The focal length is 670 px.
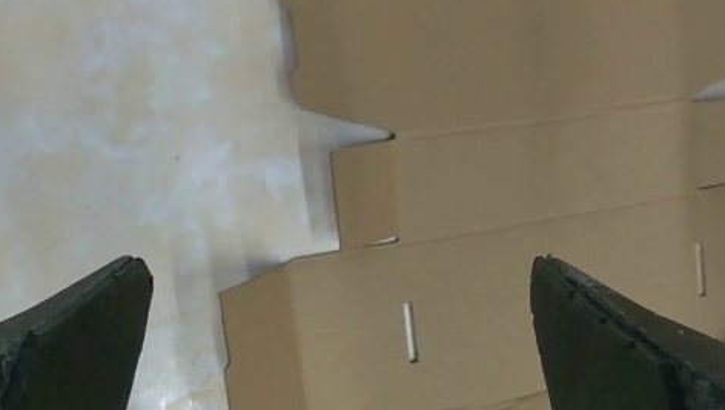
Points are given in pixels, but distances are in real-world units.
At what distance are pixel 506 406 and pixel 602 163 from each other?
134mm

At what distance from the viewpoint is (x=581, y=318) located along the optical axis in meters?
0.120

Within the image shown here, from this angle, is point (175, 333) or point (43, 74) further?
point (175, 333)

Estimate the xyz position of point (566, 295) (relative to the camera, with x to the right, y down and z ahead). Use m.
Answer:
(0.039, 0.017, 0.129)

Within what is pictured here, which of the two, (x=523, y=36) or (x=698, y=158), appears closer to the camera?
(x=523, y=36)

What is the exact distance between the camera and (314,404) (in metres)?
0.309

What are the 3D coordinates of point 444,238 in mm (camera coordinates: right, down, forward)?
(39, 16, 322)

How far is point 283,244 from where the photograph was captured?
0.979 ft

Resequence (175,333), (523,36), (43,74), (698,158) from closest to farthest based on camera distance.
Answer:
(43,74), (175,333), (523,36), (698,158)

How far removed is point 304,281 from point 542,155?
13.5 cm

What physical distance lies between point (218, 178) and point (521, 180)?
149mm

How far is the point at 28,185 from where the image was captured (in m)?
0.264

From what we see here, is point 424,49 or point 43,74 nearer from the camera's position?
point 43,74

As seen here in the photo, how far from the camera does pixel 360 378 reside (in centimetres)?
31.5

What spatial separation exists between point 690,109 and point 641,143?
1.44 inches

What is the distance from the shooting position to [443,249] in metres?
0.323

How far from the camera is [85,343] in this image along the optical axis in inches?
4.33

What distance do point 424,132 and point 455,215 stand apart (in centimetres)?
4.3

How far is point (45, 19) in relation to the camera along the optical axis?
0.261 meters

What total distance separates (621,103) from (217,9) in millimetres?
210

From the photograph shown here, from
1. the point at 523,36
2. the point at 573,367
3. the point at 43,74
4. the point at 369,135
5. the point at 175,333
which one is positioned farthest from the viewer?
the point at 523,36

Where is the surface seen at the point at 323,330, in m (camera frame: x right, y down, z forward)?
(-0.018, 0.058, 0.307)

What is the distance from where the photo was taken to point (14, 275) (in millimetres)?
265
